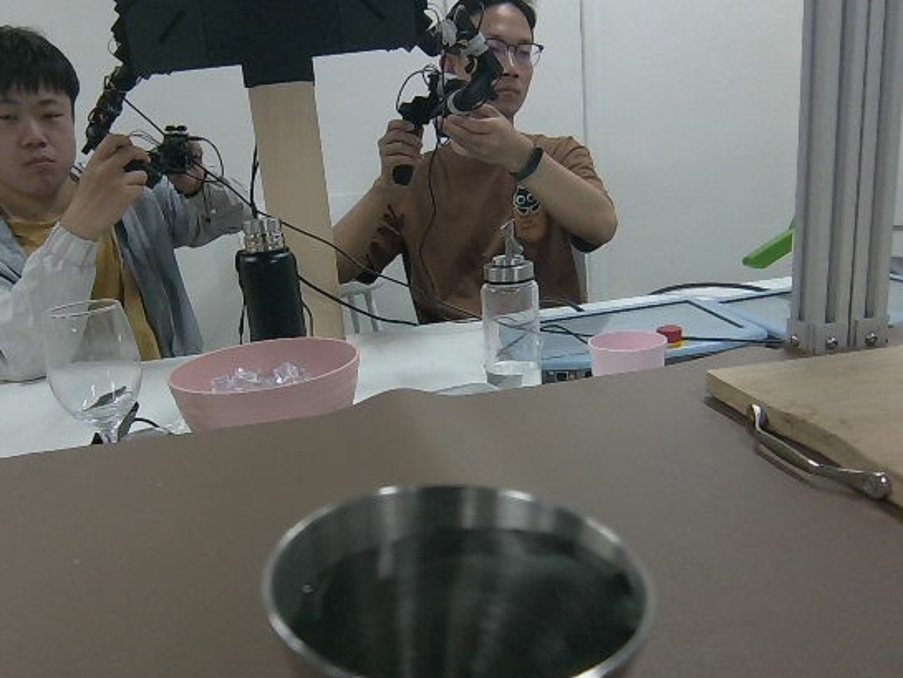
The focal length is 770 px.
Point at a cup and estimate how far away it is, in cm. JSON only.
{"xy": [625, 350], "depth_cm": 81.1}
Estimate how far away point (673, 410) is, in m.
0.522
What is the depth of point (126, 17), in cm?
104.2
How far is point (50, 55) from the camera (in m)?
1.267
